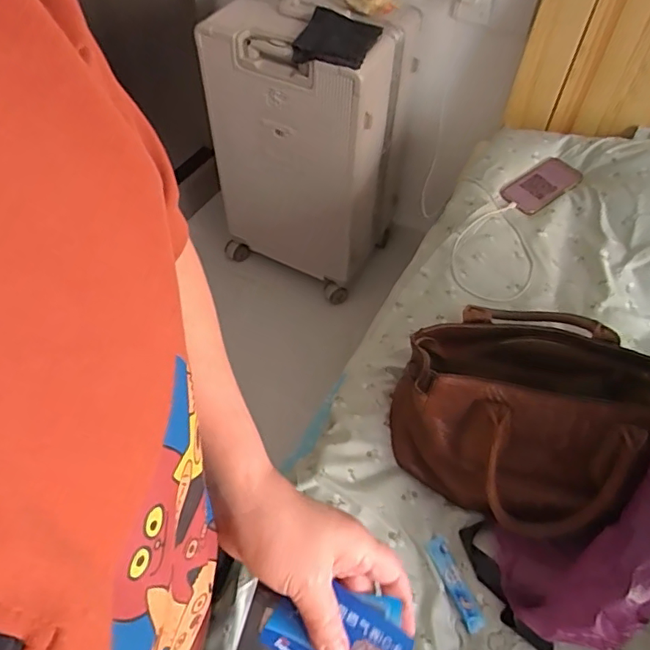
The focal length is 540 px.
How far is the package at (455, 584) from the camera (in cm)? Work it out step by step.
Opposite edges: (431, 538), (480, 631)
Actual size across the line of sight ≈ 12.4 cm
Size in the image = √((480 − 431)² + (631 − 538)²) = 105 px
Distance from the camera = focal length × actual size ÷ size in the image = 540 × 12.4 ÷ 105 = 63.8 cm
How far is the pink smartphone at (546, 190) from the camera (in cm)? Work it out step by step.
Opposite edges: (508, 203), (569, 165)
Actual size across the line of sight ≈ 14.5 cm
Size in the image = √((569 − 508)² + (203 − 165)²) = 72 px
Distance from the camera = focal length × actual size ÷ size in the image = 540 × 14.5 ÷ 72 = 108.8 cm
